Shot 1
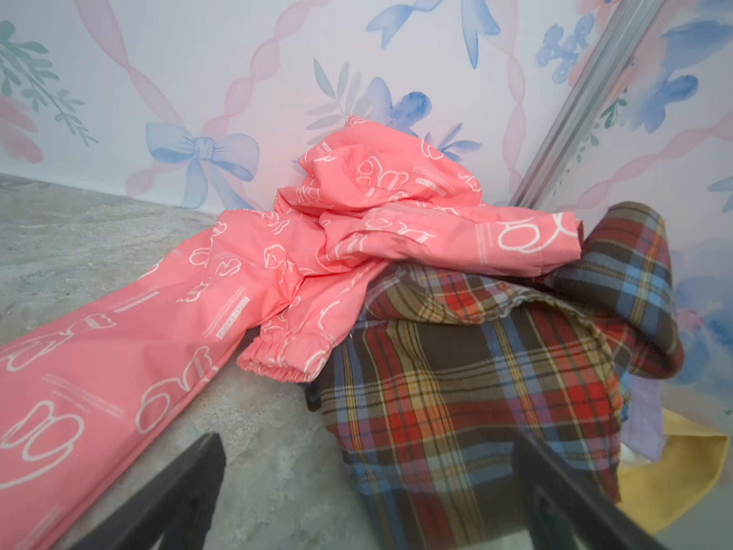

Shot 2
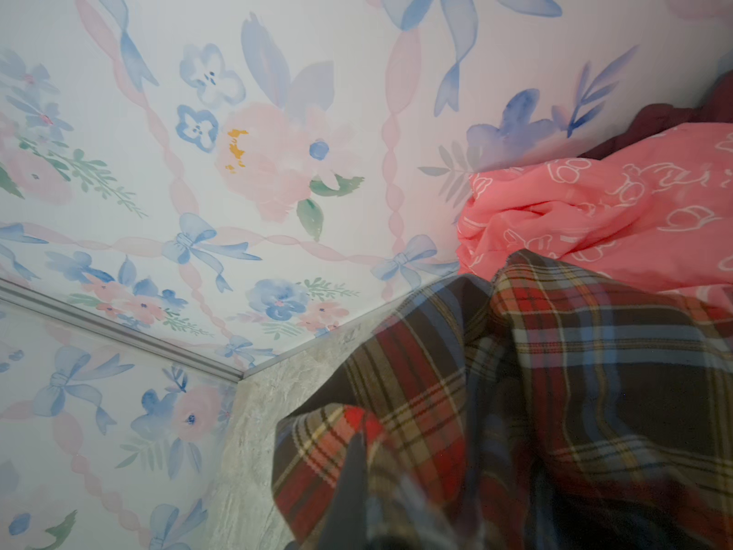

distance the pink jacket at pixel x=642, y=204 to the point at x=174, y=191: 62.1 centimetres.
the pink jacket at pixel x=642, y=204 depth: 29.7 centimetres.
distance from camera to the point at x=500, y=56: 35.8 centimetres.
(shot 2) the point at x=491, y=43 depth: 34.9 centimetres.
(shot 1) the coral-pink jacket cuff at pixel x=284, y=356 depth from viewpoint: 22.4 centimetres.
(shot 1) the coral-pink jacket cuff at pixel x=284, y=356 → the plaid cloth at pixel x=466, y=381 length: 12.7 centimetres.
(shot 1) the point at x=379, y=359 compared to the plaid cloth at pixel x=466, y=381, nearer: The plaid cloth at pixel x=466, y=381.
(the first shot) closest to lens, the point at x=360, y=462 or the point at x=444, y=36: The point at x=360, y=462.
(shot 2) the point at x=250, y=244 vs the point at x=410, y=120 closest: The point at x=410, y=120.
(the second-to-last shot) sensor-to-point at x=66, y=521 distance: 15.6 centimetres.
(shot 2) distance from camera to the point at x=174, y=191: 50.5 centimetres.
